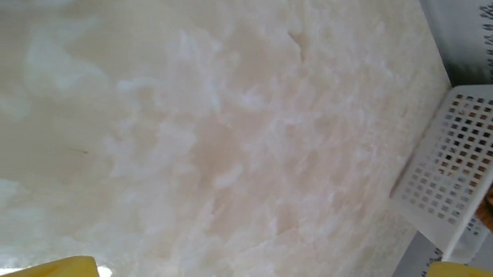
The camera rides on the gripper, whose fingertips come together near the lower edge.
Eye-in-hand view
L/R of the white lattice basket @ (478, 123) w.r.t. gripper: right
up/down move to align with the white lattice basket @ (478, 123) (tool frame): down 7 cm
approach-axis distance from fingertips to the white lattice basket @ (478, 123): 32 cm
